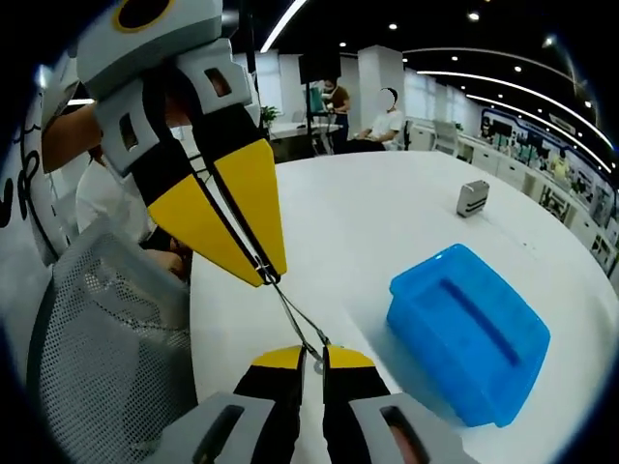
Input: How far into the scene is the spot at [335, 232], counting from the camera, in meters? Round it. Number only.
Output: 0.33
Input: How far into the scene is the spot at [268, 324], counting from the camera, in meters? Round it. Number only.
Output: 0.20
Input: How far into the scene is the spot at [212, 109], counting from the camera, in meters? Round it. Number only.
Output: 0.06
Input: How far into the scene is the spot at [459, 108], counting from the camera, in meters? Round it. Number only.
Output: 3.56
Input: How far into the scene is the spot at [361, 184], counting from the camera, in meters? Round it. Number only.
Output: 0.48
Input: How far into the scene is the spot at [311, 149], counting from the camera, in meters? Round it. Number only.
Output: 2.12
